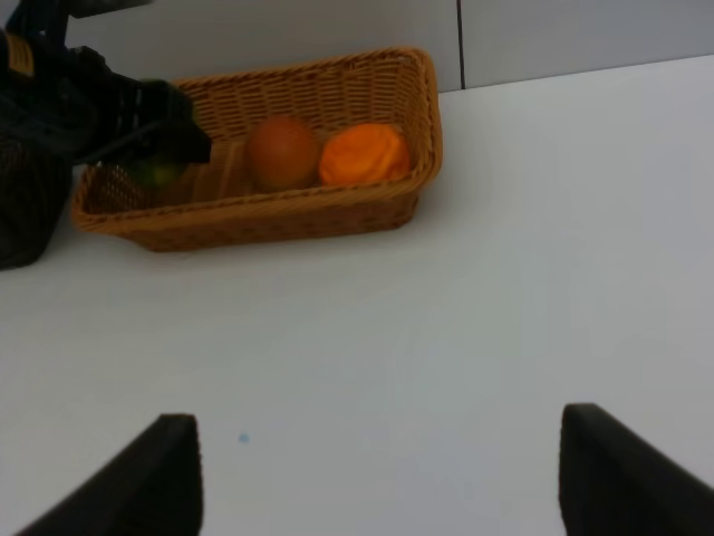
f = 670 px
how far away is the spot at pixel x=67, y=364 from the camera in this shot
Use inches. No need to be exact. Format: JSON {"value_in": 20}
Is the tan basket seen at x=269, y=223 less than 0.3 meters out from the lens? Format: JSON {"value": false}
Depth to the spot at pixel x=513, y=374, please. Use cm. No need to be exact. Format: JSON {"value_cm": 44}
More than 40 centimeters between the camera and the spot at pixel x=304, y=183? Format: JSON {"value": true}
